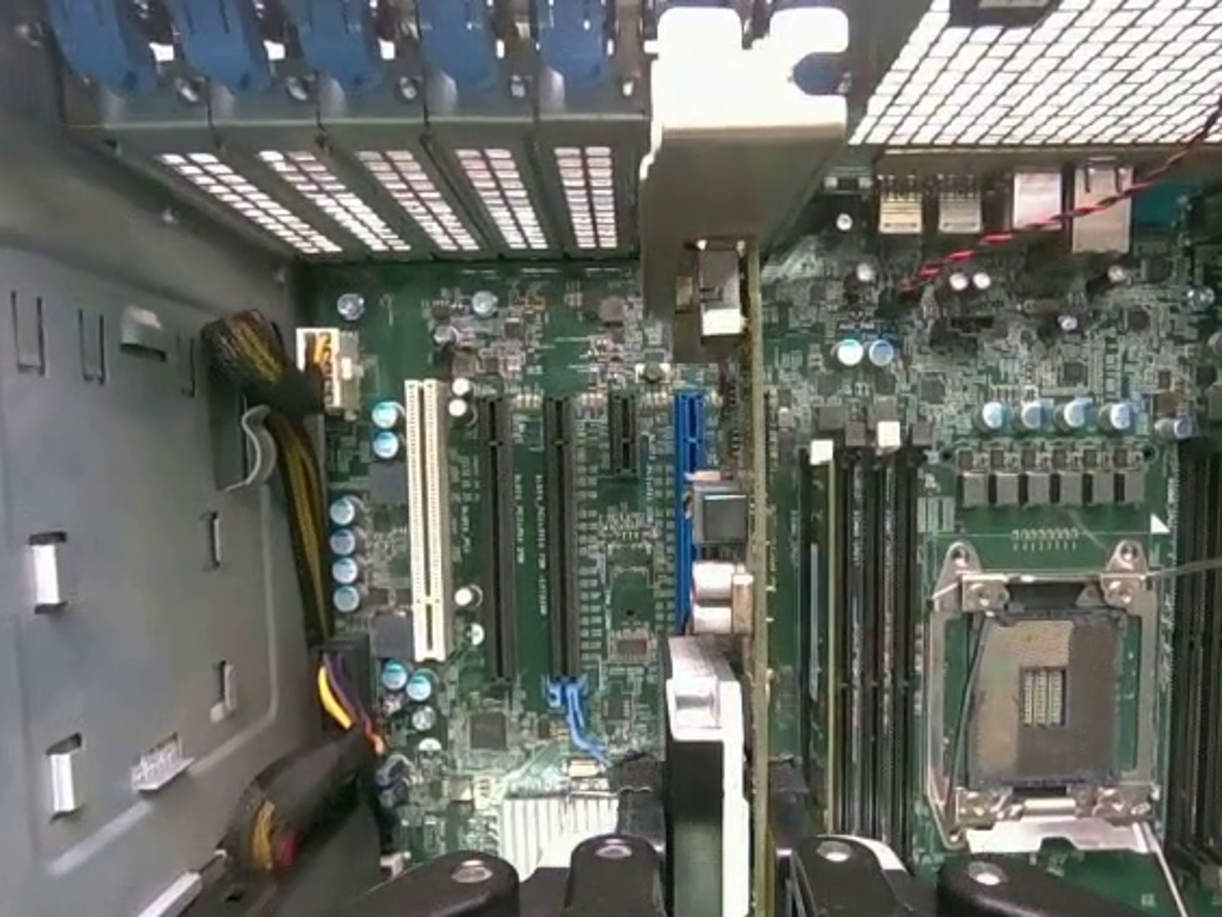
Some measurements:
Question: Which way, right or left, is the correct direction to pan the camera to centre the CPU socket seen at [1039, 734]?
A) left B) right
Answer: B)

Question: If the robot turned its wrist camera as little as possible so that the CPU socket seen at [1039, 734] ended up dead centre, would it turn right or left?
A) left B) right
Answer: B)

